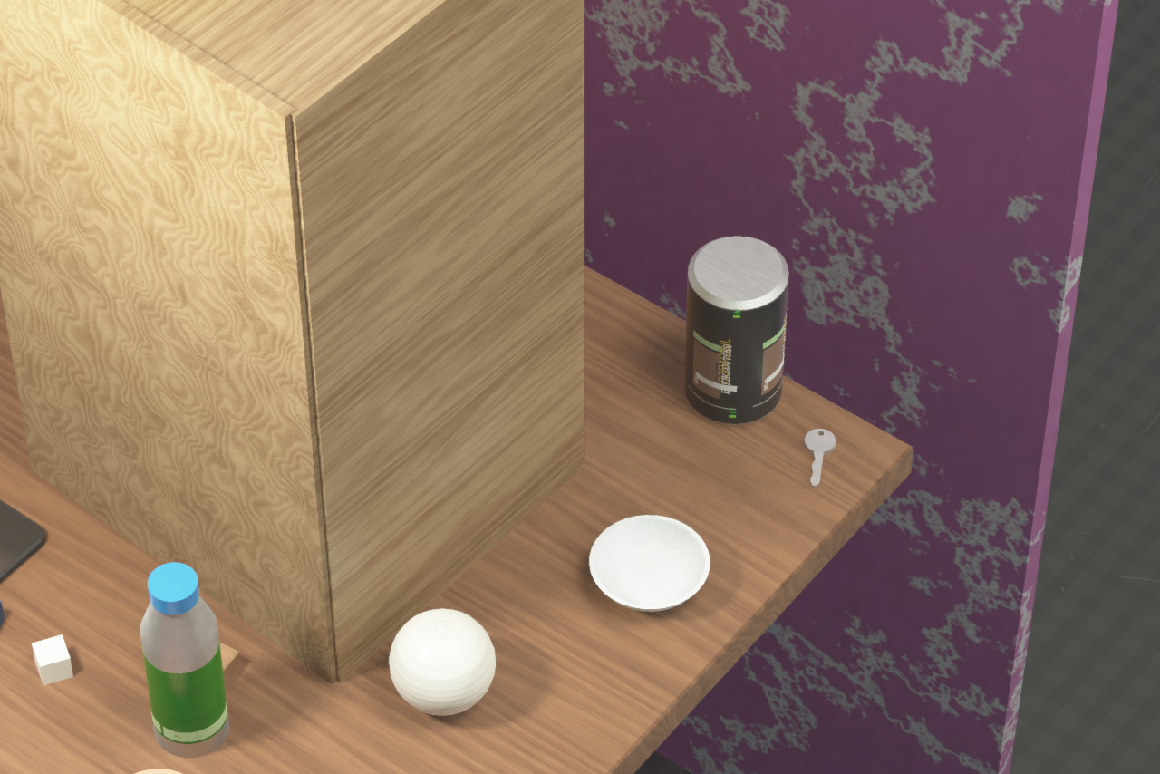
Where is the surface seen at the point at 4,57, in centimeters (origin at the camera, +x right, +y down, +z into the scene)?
(-33.5, -19.1, 221.7)

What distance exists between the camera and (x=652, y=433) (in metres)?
2.557

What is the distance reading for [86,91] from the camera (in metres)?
2.174

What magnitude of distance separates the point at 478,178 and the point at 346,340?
124 millimetres

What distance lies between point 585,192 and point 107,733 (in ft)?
2.300

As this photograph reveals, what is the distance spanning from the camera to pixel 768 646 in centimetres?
314.7

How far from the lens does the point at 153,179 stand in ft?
7.158

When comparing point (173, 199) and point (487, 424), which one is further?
point (487, 424)

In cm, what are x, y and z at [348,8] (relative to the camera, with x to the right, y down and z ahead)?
(-12.7, -20.8, 209.9)

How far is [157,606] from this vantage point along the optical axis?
7.496 ft

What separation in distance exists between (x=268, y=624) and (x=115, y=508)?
0.450ft

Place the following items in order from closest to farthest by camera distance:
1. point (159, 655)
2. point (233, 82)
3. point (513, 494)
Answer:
point (233, 82)
point (159, 655)
point (513, 494)

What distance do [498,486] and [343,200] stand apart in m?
0.378

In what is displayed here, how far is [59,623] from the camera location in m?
2.451

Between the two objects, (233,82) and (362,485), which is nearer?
(233,82)

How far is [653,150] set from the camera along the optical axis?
282.2 centimetres

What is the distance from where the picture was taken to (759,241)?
250.6 centimetres
